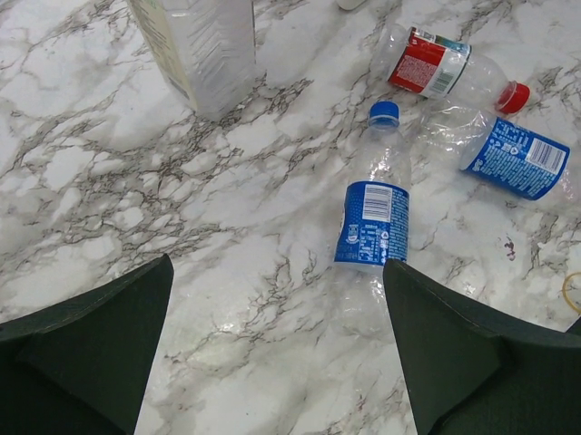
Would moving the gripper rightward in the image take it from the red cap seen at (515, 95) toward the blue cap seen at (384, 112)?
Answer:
No.
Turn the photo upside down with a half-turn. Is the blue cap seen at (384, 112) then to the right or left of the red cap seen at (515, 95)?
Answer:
Right.
